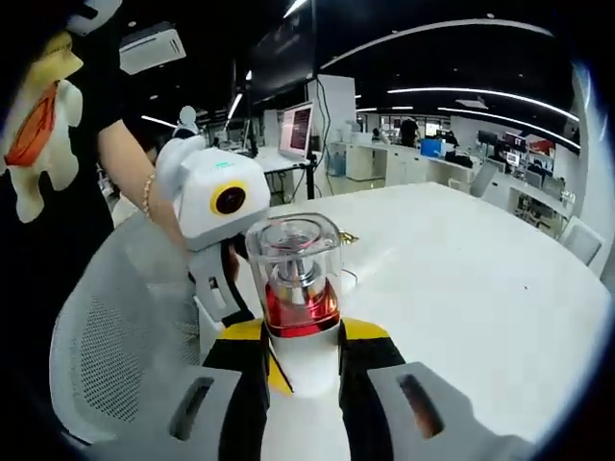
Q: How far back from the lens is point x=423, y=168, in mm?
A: Close to 2251mm.
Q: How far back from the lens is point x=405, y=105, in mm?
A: Close to 4526mm.
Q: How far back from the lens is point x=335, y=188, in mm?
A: Close to 3406mm.
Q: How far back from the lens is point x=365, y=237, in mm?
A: Close to 484mm.
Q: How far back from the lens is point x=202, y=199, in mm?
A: Close to 114mm.
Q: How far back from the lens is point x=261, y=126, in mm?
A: Close to 5019mm.
